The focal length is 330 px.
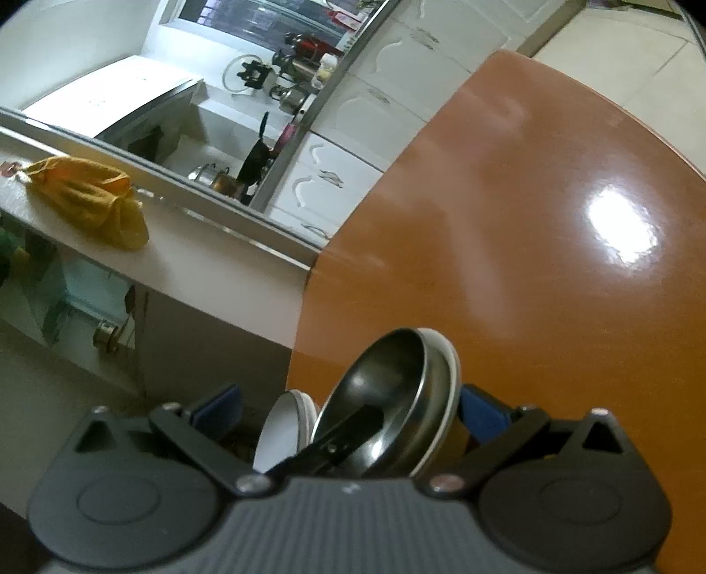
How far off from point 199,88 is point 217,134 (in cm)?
37.2

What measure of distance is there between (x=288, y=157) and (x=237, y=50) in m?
1.08

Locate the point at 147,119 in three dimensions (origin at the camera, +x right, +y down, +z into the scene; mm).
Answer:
(-887, -833, 1052)

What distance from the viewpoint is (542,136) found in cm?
19.7

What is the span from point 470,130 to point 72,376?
3.844 feet

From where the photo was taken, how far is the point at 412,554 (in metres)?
0.04

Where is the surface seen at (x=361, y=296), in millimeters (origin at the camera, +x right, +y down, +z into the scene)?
(11, -17, 385)

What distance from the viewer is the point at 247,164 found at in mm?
1389

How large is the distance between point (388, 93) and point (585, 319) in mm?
1588

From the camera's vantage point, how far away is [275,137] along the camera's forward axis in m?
1.70

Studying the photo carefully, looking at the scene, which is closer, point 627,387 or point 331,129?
point 627,387

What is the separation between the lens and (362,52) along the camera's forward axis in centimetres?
118.0

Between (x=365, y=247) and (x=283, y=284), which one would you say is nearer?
(x=365, y=247)

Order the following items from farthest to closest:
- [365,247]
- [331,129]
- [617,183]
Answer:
[331,129] → [365,247] → [617,183]

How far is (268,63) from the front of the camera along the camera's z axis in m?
1.55

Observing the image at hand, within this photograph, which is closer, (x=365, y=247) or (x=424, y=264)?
(x=424, y=264)

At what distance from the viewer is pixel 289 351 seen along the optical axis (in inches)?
21.52

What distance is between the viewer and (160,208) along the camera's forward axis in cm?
52.9

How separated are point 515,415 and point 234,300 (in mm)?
505

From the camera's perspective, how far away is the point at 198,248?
21.15 inches

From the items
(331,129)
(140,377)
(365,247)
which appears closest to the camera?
(365,247)

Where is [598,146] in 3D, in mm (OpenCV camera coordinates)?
(155, -103, 145)

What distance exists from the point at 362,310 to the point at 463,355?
176 mm
